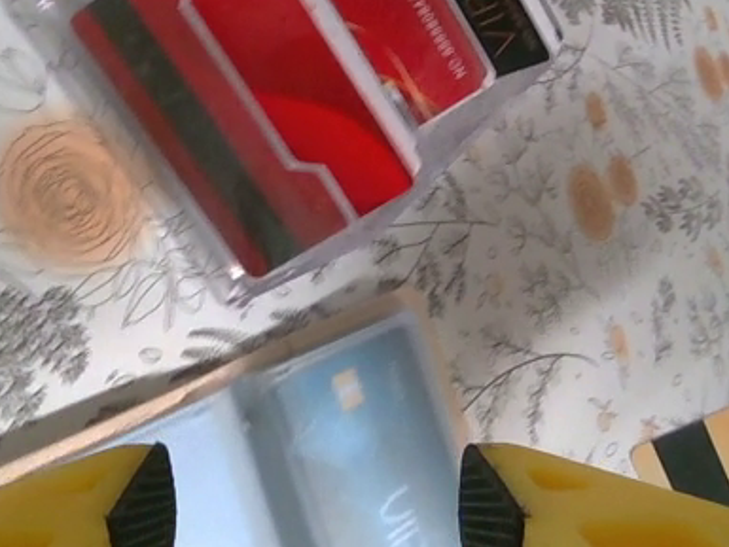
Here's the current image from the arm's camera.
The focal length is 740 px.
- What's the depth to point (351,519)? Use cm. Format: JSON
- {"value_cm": 21.2}
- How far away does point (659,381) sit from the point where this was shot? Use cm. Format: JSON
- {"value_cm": 38.3}
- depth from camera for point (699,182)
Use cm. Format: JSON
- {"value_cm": 46.6}
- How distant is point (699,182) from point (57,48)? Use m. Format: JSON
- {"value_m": 0.401}
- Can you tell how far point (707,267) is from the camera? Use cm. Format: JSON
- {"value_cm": 44.8}
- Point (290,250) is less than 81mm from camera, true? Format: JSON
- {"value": false}
